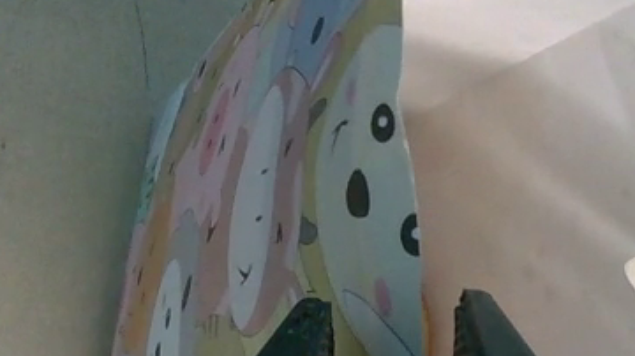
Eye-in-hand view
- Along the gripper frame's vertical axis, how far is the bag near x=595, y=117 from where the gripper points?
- down: 5 centimeters
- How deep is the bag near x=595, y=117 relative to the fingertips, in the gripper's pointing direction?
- 15 centimeters
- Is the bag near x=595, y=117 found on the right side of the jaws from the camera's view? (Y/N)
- Y
